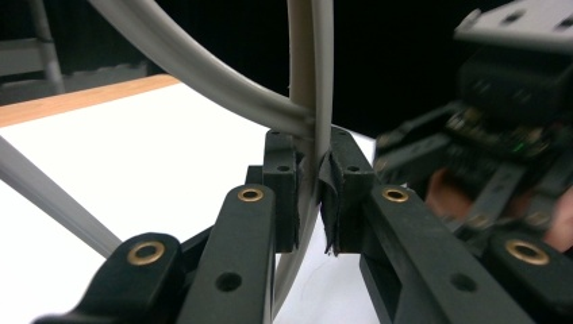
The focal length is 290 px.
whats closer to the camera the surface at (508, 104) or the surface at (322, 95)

the surface at (322, 95)

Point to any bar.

(311, 101)

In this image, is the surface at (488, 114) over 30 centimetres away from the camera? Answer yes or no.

no

